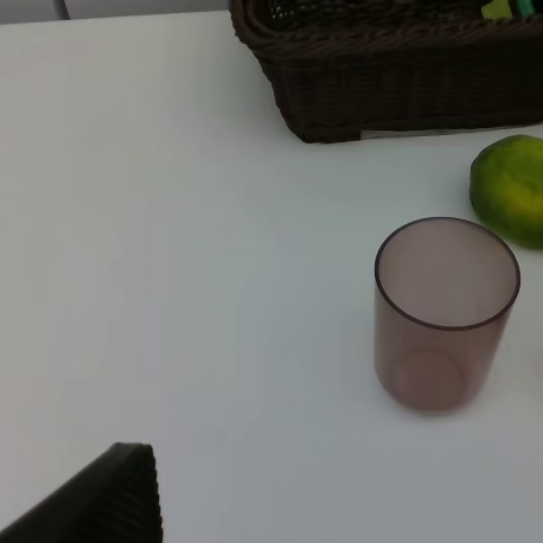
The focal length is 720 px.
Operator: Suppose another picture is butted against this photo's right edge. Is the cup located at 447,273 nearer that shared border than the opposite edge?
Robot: Yes.
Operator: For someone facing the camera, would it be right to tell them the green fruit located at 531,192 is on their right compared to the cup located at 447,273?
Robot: No.
